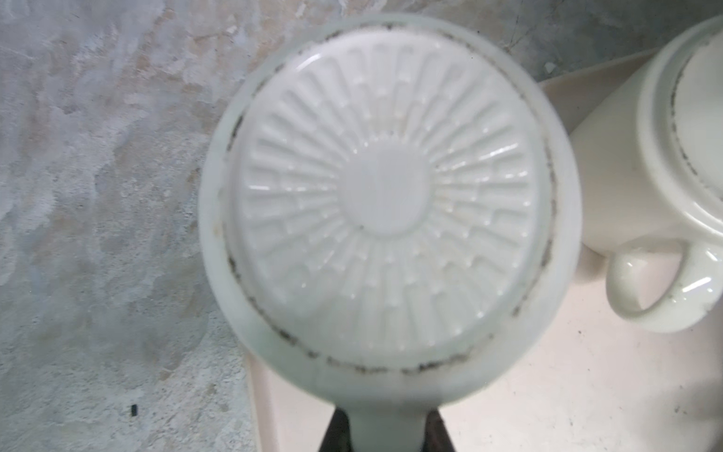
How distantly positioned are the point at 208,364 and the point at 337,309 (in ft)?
0.61

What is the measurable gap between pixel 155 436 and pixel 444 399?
8.98 inches

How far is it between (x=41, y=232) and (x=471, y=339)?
31.9 centimetres

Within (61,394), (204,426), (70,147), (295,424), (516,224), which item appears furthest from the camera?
(70,147)

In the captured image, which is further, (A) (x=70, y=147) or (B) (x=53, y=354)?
(A) (x=70, y=147)

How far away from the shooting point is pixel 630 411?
0.16m

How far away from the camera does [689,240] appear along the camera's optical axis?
0.10 m

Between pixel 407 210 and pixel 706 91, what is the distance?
0.12m

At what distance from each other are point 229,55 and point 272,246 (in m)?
0.22

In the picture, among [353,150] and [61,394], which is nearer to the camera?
[353,150]

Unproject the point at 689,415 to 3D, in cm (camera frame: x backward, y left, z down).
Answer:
(-15.1, -17.1, 9.2)

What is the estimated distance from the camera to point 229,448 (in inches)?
7.90

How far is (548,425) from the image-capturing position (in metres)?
0.16

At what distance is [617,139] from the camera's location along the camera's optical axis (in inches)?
4.54

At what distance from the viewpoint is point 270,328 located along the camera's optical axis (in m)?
0.06

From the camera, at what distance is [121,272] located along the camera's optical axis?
233mm

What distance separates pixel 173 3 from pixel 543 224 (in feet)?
1.02

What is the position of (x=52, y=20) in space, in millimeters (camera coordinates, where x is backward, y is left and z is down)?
(-278, 251, -158)

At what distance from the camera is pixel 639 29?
7.21 inches

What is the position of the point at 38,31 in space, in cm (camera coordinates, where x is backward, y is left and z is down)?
(-27.9, 26.2, -15.0)

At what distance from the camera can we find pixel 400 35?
0.232 feet

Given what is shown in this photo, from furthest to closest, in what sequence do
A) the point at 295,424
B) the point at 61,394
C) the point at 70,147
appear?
the point at 70,147 > the point at 61,394 > the point at 295,424
